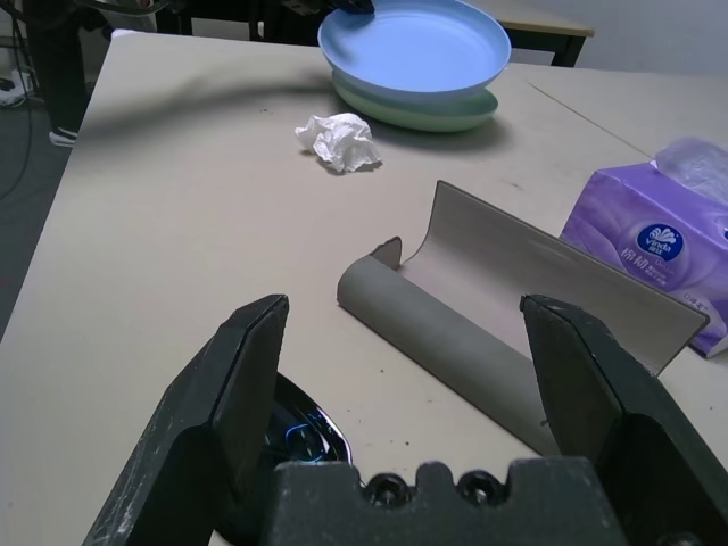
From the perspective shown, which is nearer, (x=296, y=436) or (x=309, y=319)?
(x=296, y=436)

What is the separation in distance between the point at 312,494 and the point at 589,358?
61 millimetres

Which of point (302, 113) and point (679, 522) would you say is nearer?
point (679, 522)

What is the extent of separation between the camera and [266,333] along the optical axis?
10.8 cm

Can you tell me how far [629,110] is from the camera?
0.669 m

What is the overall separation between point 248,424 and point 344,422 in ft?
0.345

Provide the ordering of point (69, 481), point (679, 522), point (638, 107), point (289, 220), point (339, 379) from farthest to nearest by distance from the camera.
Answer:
1. point (638, 107)
2. point (289, 220)
3. point (339, 379)
4. point (69, 481)
5. point (679, 522)

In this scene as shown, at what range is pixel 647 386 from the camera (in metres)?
0.081

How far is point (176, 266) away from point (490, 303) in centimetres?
18.2

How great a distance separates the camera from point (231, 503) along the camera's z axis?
3.42 inches

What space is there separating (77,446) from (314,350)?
10.2 cm

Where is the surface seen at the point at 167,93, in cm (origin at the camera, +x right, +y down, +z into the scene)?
(-18.8, -17.6, 43.7)

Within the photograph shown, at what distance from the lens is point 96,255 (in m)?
0.245

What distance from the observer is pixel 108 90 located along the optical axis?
0.420m

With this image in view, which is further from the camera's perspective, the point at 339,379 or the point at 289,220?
the point at 289,220

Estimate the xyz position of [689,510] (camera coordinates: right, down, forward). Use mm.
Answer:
(48, 35, 65)

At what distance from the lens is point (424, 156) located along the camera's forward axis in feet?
1.384

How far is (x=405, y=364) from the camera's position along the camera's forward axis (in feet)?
0.727

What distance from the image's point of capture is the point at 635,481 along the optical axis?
0.252 ft

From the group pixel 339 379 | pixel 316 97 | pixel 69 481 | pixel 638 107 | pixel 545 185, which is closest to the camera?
pixel 69 481

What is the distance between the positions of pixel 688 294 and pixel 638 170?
0.303 feet

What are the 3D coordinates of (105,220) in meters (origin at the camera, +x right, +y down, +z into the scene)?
(-0.154, -0.032, 0.270)

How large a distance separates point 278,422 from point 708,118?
84.2 centimetres
